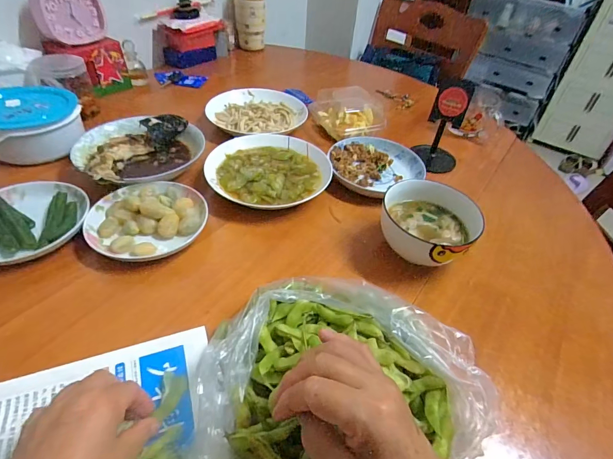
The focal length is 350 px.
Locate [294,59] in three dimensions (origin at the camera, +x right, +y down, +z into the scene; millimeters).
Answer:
(-39, -558, 1154)

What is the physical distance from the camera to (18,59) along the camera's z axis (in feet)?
2.262

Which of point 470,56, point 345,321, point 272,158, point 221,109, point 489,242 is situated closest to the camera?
point 345,321

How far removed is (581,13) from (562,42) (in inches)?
6.99

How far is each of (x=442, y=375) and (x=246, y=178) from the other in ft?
1.346

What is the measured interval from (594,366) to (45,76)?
3.328 feet

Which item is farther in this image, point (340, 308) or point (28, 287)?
point (28, 287)

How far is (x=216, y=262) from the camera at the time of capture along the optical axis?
19.18 inches

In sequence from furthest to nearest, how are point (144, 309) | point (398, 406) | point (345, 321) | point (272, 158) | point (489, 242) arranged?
point (272, 158) > point (489, 242) > point (144, 309) > point (345, 321) > point (398, 406)

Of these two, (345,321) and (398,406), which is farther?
(345,321)

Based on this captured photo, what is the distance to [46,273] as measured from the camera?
452 millimetres

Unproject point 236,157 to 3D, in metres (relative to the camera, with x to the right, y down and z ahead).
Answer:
(-0.124, -0.129, 0.632)

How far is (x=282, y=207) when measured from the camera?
1.805 feet

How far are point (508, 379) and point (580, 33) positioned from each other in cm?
262.3

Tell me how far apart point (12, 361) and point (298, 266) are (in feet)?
1.084

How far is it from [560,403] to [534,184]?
17.30 inches

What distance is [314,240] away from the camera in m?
0.534

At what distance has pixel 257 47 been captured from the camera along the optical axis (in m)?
1.129

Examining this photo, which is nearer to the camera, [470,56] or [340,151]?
[340,151]

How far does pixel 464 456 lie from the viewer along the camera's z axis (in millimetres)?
302

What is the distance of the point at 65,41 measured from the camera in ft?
2.426

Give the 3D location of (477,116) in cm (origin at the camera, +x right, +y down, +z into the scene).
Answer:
(38.5, -25.5, 77.4)

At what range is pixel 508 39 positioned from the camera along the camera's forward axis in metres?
2.246
